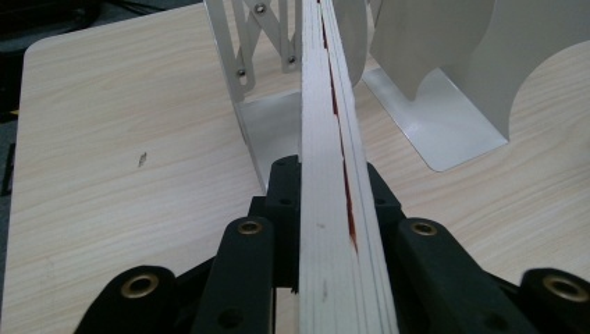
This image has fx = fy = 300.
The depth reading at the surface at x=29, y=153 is 0.281 m.
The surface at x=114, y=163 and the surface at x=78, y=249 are 0.079 m apart.
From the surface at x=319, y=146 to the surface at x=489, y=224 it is 0.222 m.
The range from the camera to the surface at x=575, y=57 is 0.342 m.
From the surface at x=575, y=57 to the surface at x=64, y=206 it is 0.545 m.
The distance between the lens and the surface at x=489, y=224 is 0.244 m.
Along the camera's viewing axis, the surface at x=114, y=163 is 0.275 m out.
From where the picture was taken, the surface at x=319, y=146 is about 0.090 m away.
